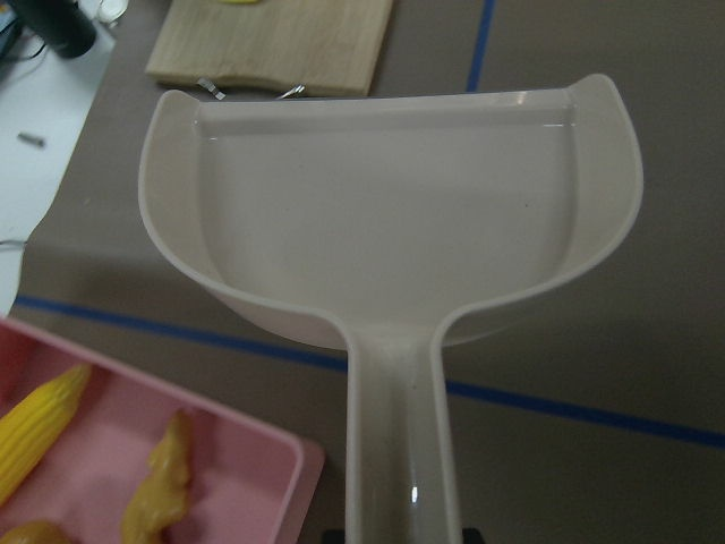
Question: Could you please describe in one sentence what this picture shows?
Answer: A pale, scoop-like tool with a long handle extends over a brownish-grey surface marked with blue lines, with a pink container of food-shaped items at the lower left and part of a wooden board at the top.

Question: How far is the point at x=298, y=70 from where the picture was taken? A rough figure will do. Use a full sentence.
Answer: The depth of the point at x=298, y=70 is 52cm.

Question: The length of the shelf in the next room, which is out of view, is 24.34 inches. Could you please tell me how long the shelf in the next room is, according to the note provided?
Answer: The shelf in the next room is 24.34 inches long.

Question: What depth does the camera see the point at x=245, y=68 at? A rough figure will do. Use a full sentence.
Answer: In camera coordinates, the point at x=245, y=68 has a depth of 53cm.

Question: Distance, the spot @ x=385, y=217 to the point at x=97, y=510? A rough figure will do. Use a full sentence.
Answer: A string stretched from the spot @ x=385, y=217 to the point at x=97, y=510 would measure 37cm.

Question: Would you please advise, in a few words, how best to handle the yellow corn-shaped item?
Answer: Lift it gently around its middle.

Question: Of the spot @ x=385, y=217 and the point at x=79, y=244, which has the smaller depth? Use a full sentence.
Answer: In the comparison between the spot @ x=385, y=217 and the point at x=79, y=244, the closer to the camera is the spot @ x=385, y=217.

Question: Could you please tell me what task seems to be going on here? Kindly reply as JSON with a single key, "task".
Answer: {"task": "scooping or moving toy food items"}

